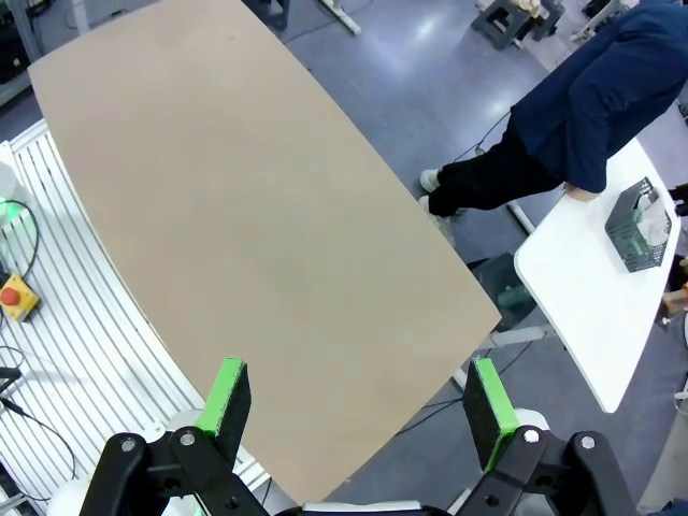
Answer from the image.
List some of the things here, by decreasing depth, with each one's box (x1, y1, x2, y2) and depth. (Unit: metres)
gray plastic stool: [471, 0, 531, 49]; 2.696 m
gray plastic basket: [605, 177, 666, 272]; 1.028 m
white tissue: [637, 195, 669, 246]; 1.006 m
white table: [486, 140, 679, 413]; 0.989 m
white table: [0, 120, 269, 498]; 0.680 m

